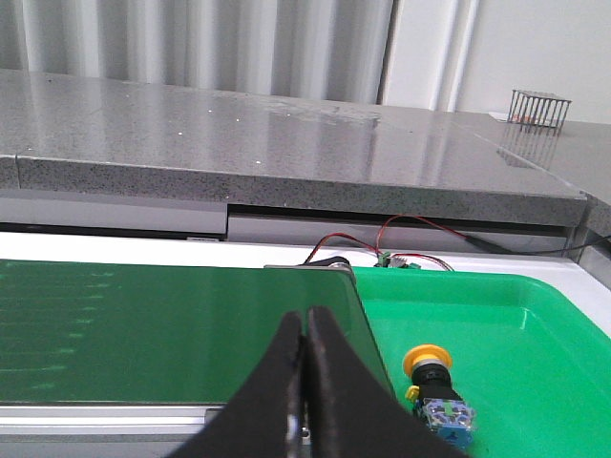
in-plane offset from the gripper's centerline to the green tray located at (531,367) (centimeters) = right 19.1, down 18.7
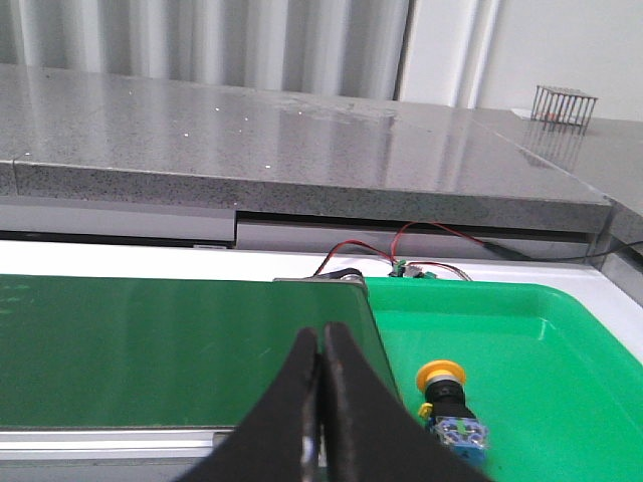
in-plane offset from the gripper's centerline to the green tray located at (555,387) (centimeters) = right 19.0, down 19.0
